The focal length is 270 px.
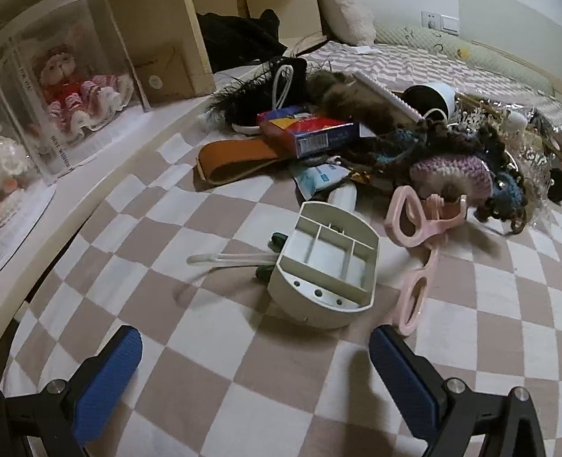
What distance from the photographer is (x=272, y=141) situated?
23.1cm

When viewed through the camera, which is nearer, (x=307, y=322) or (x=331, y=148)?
(x=307, y=322)

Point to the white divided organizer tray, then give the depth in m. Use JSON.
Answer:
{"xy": [327, 271], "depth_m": 0.124}

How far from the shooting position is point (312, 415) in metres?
0.096

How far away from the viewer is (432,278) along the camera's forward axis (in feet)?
0.468

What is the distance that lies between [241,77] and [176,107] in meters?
0.143

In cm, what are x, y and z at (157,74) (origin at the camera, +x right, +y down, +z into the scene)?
(-16.4, -22.0, 30.8)

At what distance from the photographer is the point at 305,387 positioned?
105 millimetres

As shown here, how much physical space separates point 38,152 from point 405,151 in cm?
35.9

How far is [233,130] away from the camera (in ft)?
0.950

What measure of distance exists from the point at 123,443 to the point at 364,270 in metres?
0.146

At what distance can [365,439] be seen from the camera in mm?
86

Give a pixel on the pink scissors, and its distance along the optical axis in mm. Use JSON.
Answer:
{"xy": [431, 264], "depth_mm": 144}

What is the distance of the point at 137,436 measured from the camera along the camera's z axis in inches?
3.38

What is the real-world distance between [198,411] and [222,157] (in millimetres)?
180

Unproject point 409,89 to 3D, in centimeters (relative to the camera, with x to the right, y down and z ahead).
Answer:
(16.3, -17.5, 28.4)

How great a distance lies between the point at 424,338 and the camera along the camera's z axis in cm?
11.8

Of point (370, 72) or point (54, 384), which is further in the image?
point (370, 72)

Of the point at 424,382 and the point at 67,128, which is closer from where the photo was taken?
the point at 424,382
